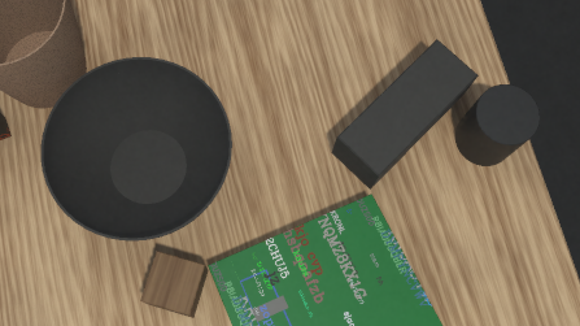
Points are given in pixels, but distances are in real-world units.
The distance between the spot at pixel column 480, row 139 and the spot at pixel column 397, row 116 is 2.4in.
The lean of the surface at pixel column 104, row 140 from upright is 41 deg.
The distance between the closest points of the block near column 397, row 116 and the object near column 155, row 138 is 3.0in.
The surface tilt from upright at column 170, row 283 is 90 deg.
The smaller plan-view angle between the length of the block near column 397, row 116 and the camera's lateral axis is 45 deg.
